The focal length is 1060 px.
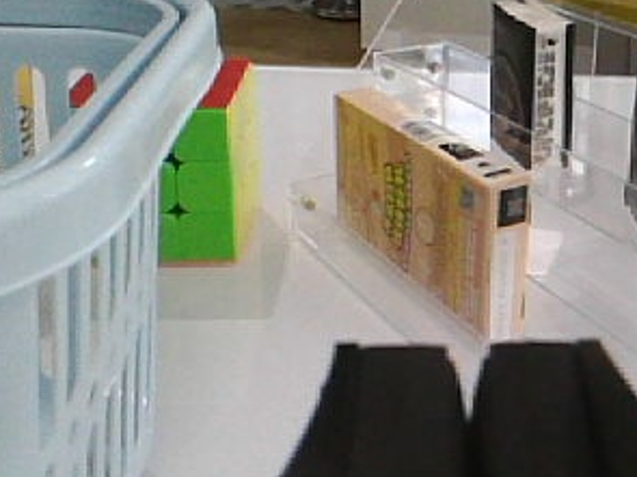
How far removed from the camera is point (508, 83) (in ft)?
1.667

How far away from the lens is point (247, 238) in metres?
0.620

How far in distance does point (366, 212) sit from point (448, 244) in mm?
83

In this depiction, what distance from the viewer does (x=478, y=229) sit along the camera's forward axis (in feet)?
1.579

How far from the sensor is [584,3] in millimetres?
516

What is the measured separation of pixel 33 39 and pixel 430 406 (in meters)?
0.333

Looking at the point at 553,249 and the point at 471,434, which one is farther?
the point at 553,249

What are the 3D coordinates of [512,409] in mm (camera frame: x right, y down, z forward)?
(19, 16, 102)

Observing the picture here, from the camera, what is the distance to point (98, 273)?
1.035 ft

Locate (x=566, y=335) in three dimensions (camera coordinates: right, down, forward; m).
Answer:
(0.119, 0.047, 0.510)

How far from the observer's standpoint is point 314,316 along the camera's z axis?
21.39 inches

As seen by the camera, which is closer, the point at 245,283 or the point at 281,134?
the point at 245,283

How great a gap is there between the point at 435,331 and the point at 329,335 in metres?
0.051

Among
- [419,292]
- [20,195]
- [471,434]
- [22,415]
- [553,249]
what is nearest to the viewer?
[471,434]

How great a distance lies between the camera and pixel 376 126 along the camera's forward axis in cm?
55.1

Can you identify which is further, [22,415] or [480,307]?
[480,307]

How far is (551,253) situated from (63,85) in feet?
0.935

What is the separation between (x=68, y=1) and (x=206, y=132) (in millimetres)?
168

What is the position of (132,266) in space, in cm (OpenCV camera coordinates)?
(-5.9, 0.9, 35.8)

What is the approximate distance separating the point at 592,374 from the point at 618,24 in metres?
0.426

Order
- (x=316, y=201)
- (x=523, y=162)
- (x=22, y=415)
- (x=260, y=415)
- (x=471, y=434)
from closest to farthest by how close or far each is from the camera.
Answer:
1. (x=471, y=434)
2. (x=22, y=415)
3. (x=260, y=415)
4. (x=523, y=162)
5. (x=316, y=201)

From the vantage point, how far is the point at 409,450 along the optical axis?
96 millimetres

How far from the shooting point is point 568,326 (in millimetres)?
515
